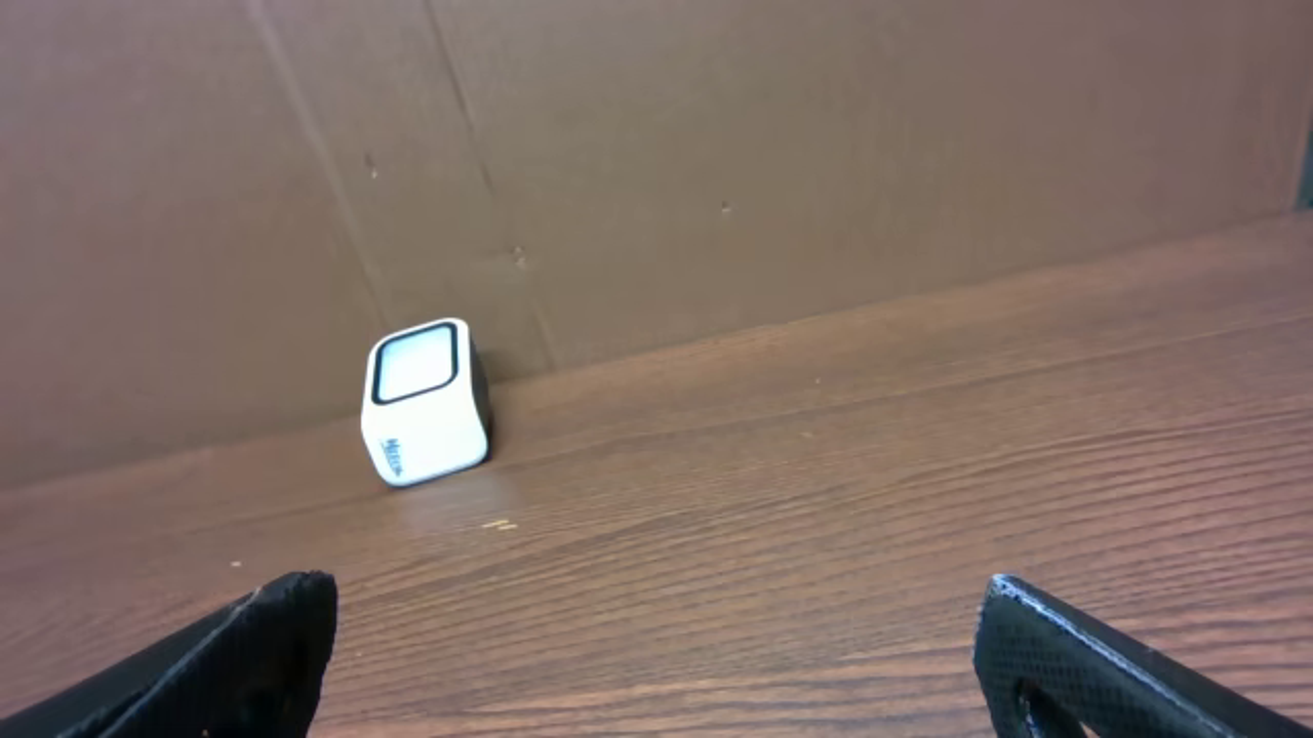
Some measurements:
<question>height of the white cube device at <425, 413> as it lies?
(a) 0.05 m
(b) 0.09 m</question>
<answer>(b) 0.09 m</answer>
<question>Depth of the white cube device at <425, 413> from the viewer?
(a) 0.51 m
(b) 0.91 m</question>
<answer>(a) 0.51 m</answer>
